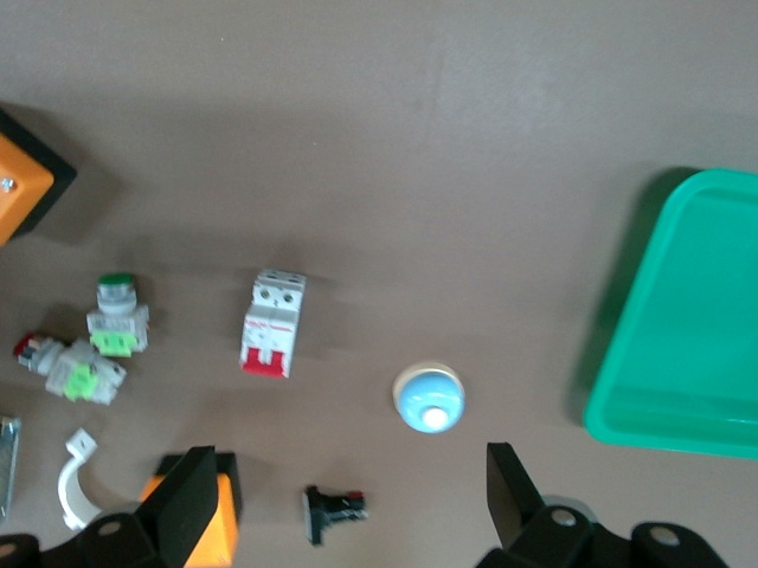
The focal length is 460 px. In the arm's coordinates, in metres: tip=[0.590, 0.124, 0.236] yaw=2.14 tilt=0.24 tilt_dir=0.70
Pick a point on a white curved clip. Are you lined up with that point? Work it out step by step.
White curved clip: at (79, 511)
Spot straight below the gripper: (356, 257)
Offset right in the picture: about -0.283 m
Offset up in the picture: about -0.252 m
Picture right, in the arm's axes = (cos(yaw), sin(yaw)) = (cos(2.14), sin(2.14)) = (-0.539, 0.842)
Picture up, in the arm's axes = (-sin(yaw), cos(yaw)) = (-0.842, -0.539)
Move = offset right * picture right + offset up * picture up = -0.283 * (-0.539, 0.842) + (-0.252) * (-0.842, -0.539) = (0.365, -0.102) m
Goal = tip + move = (0.590, 0.124) + (0.365, -0.102) = (0.955, 0.022) m
Length of the move = sqrt(0.365^2 + (-0.102)^2) = 0.379 m
Lined up (within 0.02 m)? 0.379 >= 0.02, so no
